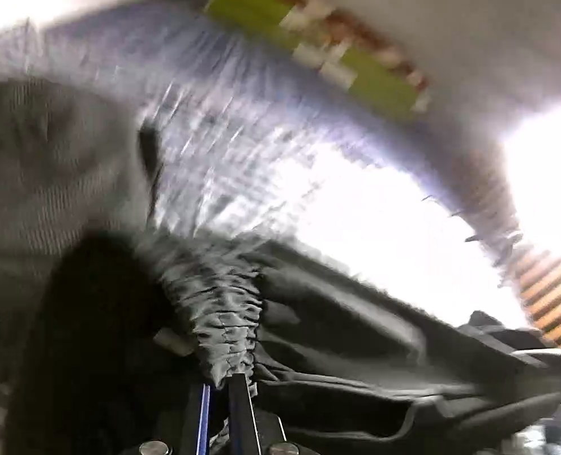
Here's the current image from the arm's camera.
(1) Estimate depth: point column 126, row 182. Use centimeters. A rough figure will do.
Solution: Approx. 26cm.
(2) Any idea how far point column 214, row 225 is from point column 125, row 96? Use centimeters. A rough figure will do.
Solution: Approx. 25cm.
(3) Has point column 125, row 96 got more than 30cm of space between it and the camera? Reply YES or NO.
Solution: YES.
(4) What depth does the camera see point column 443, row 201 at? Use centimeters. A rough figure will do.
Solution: Approx. 87cm.
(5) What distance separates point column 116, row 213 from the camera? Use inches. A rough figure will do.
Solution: Approx. 9in.
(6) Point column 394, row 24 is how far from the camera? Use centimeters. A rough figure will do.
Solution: Approx. 136cm.
